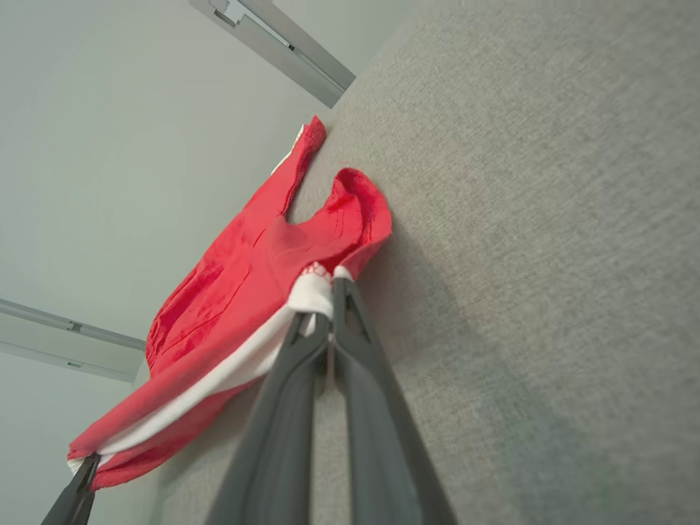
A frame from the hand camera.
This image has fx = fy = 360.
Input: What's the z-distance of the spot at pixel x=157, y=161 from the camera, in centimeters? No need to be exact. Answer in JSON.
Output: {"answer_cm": 70}
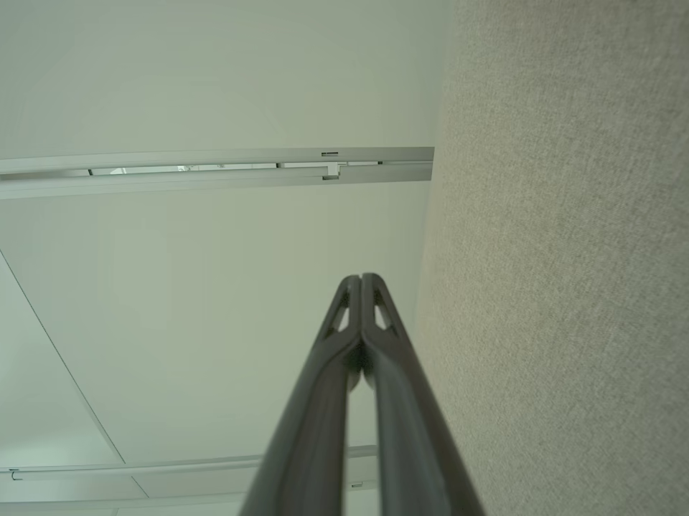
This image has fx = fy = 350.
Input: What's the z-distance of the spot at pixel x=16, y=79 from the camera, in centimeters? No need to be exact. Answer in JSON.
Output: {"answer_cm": 64}
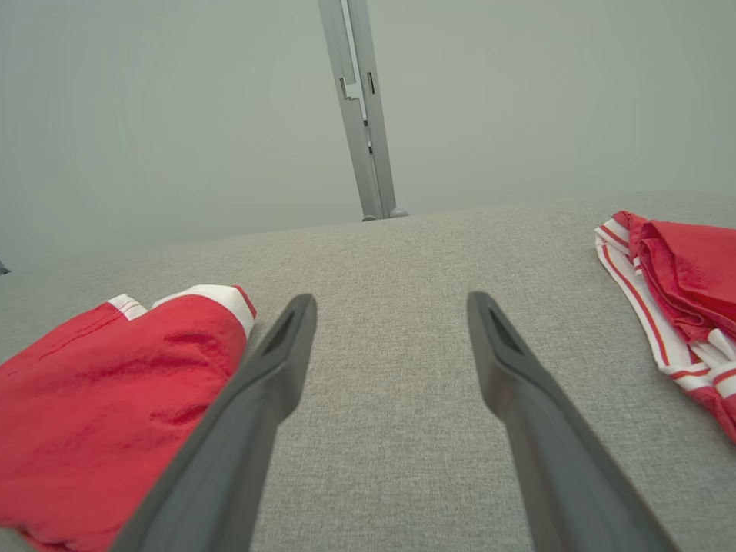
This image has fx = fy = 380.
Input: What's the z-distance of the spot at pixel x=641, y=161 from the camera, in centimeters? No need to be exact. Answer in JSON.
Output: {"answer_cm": 69}
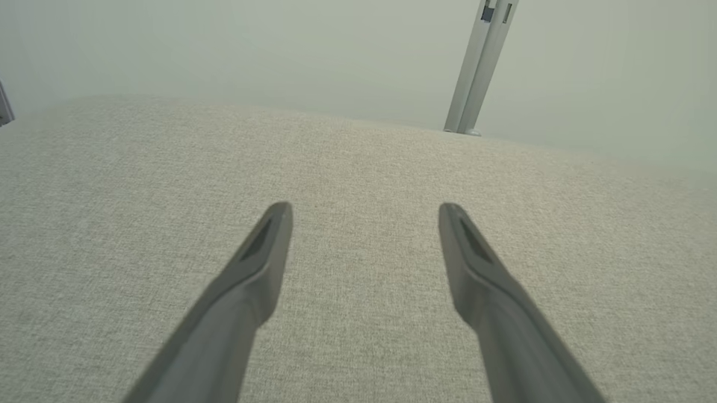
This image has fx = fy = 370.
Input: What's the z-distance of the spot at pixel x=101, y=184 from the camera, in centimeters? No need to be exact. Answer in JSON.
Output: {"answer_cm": 28}
